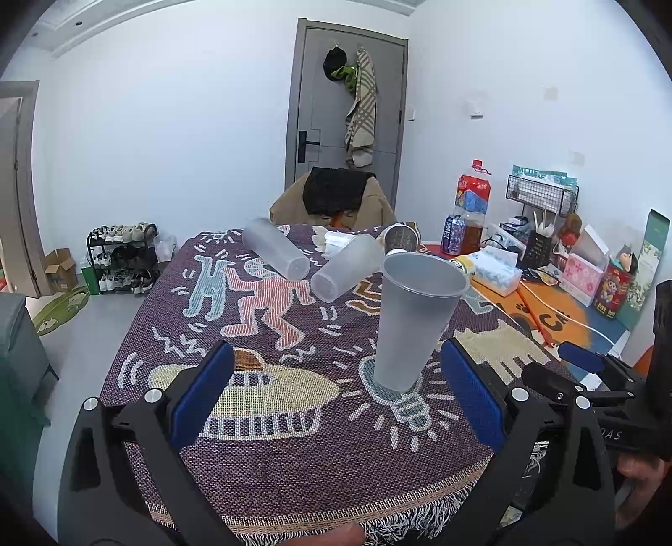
[request] How much distance lies between the point at <198, 91> and the patterned woven cloth at <294, 462>, point to point? Measure in m.
[reply] 2.023
[request] Roughly how far is the frosted cup at <413, 324> from the point at <167, 135> in the actual scene? Measure in m.
[reply] 1.978
[request] ok so the point at <156, 179> and the frosted cup at <413, 324>, which one is further away from the camera in this shot
[reply] point at <156, 179>
[request] Please tell me whether the point at <198, 91> or the patterned woven cloth at <294, 462> is farther from the camera.
[reply] point at <198, 91>
[request] Which sits closer to the camera, the point at <476, 119> or the point at <228, 291>, in this frame?
[reply] point at <228, 291>
[request] Say the depth of the point at <219, 175>. Measure in m.
[reply] 1.623
